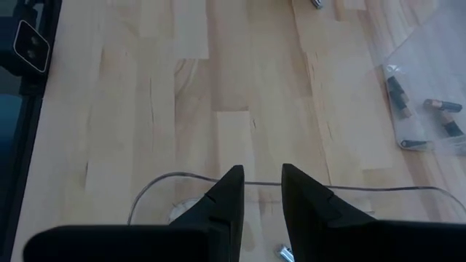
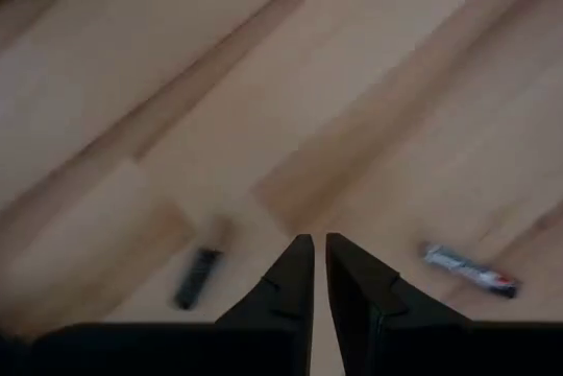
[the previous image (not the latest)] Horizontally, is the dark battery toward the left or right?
right
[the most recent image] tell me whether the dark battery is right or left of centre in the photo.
left
